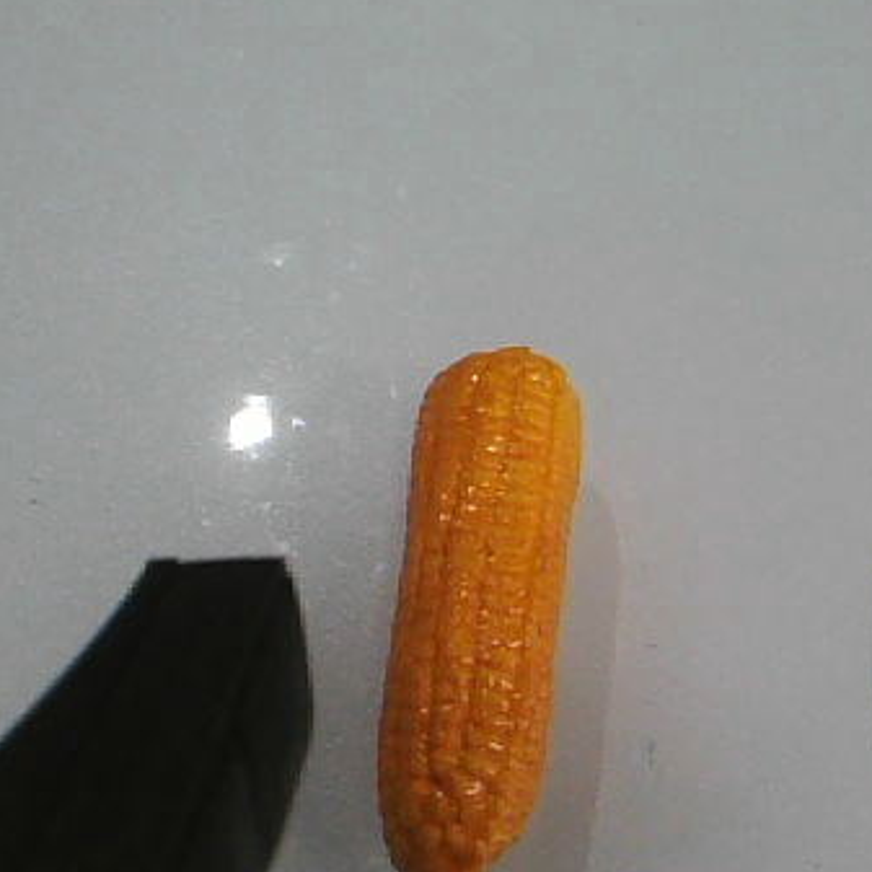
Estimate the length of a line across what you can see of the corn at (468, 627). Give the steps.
Physical size ≈ 3.8 cm
Opposite edges: (395, 619), (555, 638)
Size in pixels = √((555 - 395)² + (638 - 619)²) = 161 px
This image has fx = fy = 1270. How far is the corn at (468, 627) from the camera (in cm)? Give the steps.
Depth = focal length × physical size / size in pixels = 1270 × 3.8 / 161 = 30.0 cm
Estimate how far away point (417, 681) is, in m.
0.293
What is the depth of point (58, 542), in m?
0.350
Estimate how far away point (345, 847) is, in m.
0.307
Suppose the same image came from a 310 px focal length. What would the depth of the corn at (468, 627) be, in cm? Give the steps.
Depth = focal length × physical size / size in pixels = 310 × 3.8 / 161 = 7.3 cm
